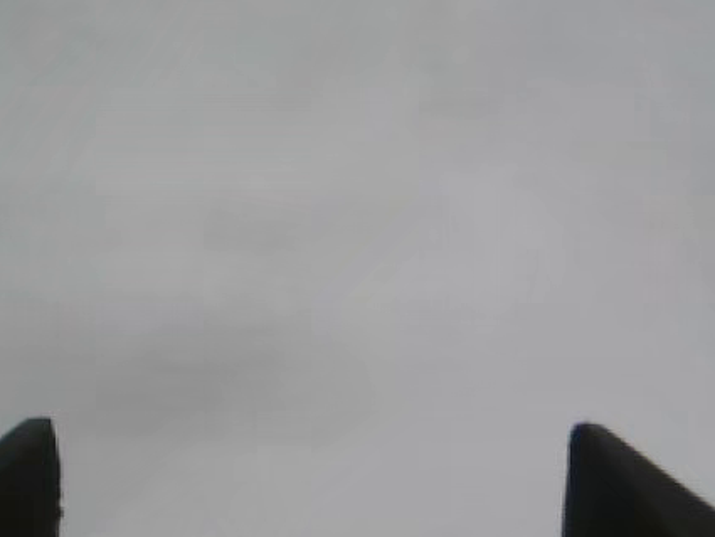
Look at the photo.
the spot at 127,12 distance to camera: 42cm
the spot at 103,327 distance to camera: 34cm
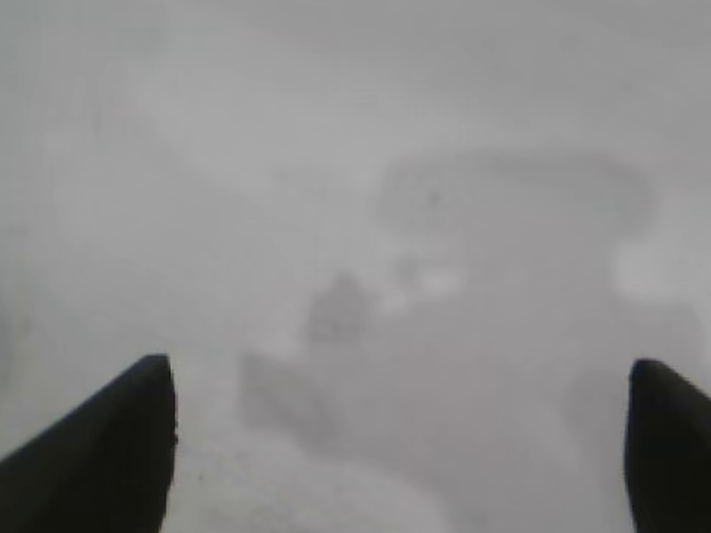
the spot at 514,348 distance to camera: 23cm
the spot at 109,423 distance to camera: 10cm
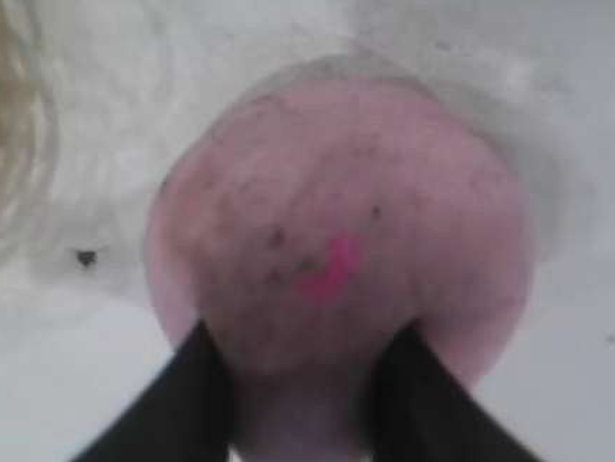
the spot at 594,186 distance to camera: 12cm
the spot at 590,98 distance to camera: 12cm
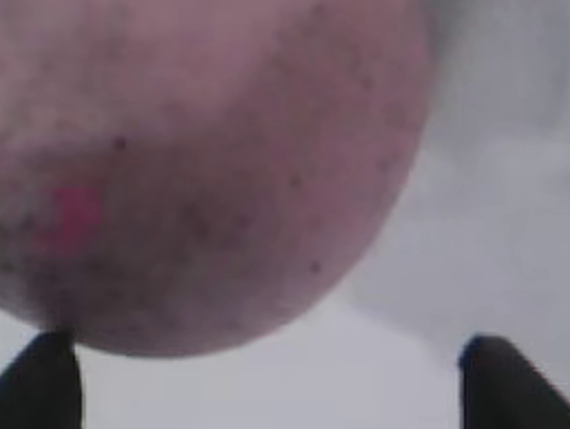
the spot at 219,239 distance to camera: 10cm
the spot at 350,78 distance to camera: 11cm
